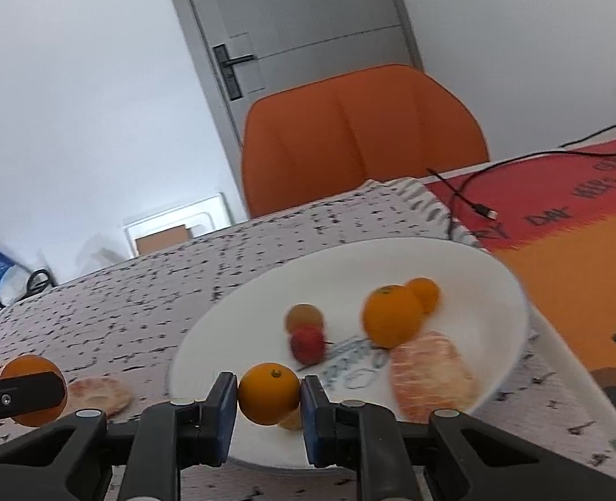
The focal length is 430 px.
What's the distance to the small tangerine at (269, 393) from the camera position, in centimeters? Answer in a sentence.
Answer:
From where the picture was taken, the small tangerine at (269, 393) is about 12.1 cm away.
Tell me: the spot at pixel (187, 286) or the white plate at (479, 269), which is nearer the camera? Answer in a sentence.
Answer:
Measured from the camera, the closer of the spot at pixel (187, 286) and the white plate at (479, 269) is the white plate at (479, 269).
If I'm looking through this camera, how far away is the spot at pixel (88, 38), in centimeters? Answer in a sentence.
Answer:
The distance between the lens and the spot at pixel (88, 38) is 148.4 cm.
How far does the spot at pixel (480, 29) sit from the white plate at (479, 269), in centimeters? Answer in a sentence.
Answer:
From the white plate at (479, 269) to the spot at pixel (480, 29) it is 114.3 cm.
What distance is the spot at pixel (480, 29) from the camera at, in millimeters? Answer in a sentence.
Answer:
The distance between the lens and the spot at pixel (480, 29) is 1087 mm.
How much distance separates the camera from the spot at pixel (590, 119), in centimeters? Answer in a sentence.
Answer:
The depth of the spot at pixel (590, 119) is 76.8 cm.
